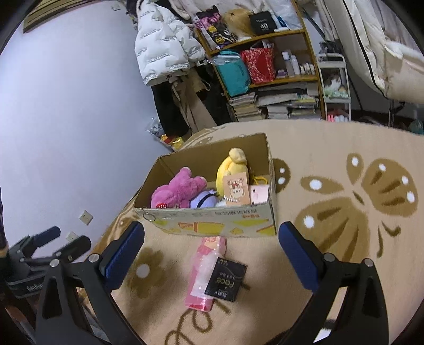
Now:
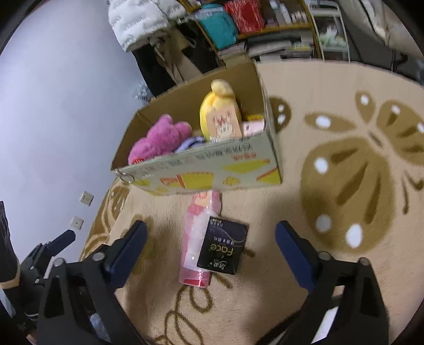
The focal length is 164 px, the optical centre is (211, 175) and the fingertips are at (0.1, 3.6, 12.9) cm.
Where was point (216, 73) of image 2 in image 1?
[233, 139]
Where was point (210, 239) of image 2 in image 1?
[216, 274]
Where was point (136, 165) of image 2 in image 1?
[161, 210]
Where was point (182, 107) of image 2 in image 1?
[200, 162]
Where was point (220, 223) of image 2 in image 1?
[225, 263]
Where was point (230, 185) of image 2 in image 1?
[234, 234]
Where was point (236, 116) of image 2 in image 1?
[246, 182]
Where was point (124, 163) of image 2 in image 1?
[147, 204]
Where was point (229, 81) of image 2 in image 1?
[243, 149]
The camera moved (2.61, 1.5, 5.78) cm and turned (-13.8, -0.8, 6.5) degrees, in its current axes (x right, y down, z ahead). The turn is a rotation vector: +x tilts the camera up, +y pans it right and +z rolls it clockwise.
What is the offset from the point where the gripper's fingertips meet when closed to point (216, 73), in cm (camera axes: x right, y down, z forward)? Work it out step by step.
In image 1: (233, 139)
Lens distortion: too large to triangulate
Depth by eye ≈ 21.0 cm
Right of the camera ≈ 0.7 cm
Down from the camera ≈ -15.2 cm
Offset = (right, down, depth) - fingertips = (0.7, -15.2, 21.0) - (0.1, 3.6, 12.9) = (0.6, -18.8, 8.1) cm
Between the fingers? no
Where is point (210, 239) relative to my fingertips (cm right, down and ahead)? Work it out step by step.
In image 1: (216, 274)
Lens distortion: too large to triangulate
Depth by eye ≈ 18.1 cm
Right of the camera ≈ -0.2 cm
Down from the camera ≈ 7.4 cm
Offset = (right, down, depth) - fingertips = (-0.2, 7.4, 18.1) - (0.1, 3.6, 12.9) = (-0.3, 3.8, 5.2) cm
Between the fingers? no
